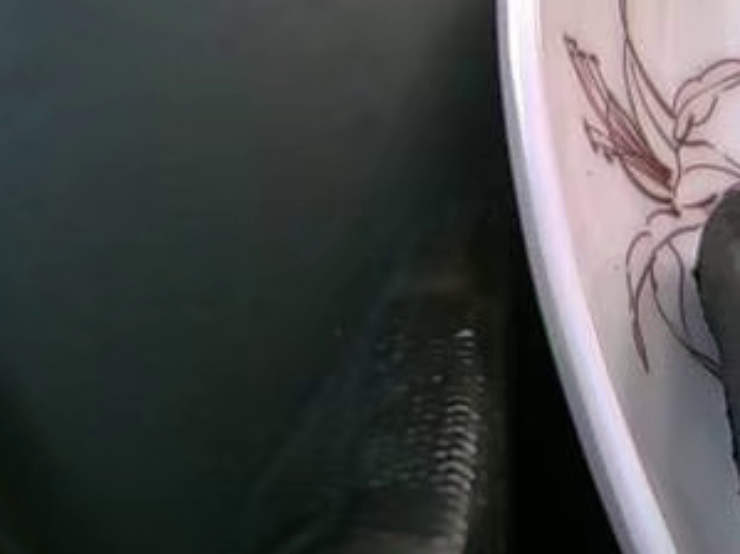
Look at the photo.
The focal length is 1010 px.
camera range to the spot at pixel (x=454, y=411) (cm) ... 6.8
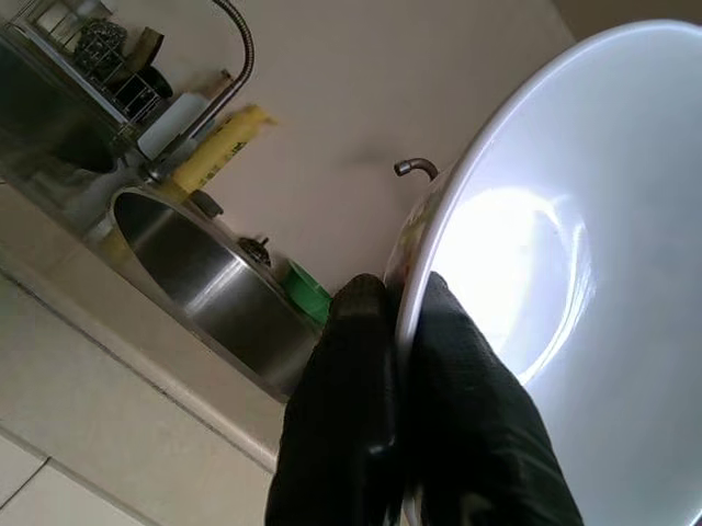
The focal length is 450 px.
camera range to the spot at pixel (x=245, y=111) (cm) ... 72.7
